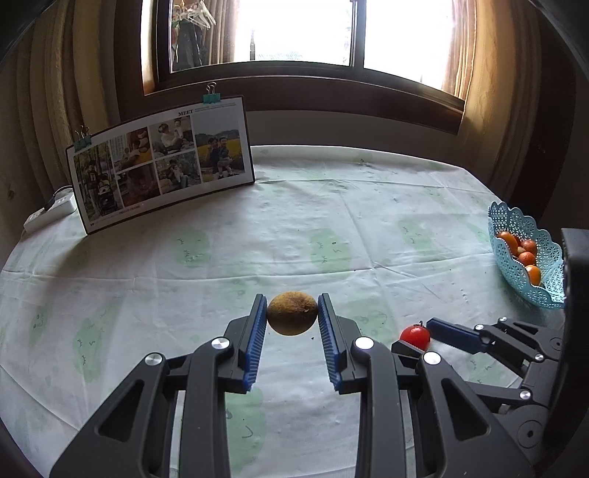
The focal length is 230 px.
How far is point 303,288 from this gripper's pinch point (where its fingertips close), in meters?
0.07

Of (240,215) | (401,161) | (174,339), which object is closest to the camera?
(174,339)

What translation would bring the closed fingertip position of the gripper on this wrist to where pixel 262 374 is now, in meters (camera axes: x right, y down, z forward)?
(-0.021, 0.060, 0.013)

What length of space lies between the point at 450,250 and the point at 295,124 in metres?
0.59

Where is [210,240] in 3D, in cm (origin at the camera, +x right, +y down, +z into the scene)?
(-9.3, -0.3, 24.8)

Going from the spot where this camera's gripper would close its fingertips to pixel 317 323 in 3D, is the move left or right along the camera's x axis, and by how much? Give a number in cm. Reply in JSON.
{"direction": "right", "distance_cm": 2.1}

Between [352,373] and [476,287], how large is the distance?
239 millimetres

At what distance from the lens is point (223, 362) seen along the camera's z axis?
73 mm

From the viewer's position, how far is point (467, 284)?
204mm

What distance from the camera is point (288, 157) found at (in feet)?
1.34

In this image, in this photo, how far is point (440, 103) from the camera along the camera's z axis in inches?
24.05

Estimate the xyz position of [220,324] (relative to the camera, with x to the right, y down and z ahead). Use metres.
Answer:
(-0.059, 0.067, 0.172)

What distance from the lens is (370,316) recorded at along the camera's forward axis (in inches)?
7.20

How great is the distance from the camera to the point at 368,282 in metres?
0.21

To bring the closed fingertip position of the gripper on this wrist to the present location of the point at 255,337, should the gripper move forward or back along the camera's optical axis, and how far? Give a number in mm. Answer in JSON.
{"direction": "back", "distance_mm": 44}

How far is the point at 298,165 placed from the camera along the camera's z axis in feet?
1.31

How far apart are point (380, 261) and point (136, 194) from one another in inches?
13.28

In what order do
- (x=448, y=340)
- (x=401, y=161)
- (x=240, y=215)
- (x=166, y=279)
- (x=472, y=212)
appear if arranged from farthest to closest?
(x=401, y=161), (x=472, y=212), (x=240, y=215), (x=166, y=279), (x=448, y=340)

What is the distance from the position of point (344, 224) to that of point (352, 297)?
10.7 centimetres

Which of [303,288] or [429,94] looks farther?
[429,94]

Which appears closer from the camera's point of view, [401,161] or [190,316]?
[190,316]

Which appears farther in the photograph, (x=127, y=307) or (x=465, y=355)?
(x=127, y=307)

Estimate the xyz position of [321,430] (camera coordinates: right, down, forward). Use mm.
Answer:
(20, 126, 112)

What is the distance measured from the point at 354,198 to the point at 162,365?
1.033ft

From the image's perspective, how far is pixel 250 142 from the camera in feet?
2.17

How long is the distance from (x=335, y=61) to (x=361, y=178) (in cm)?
60.9

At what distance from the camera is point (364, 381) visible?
2.54 inches
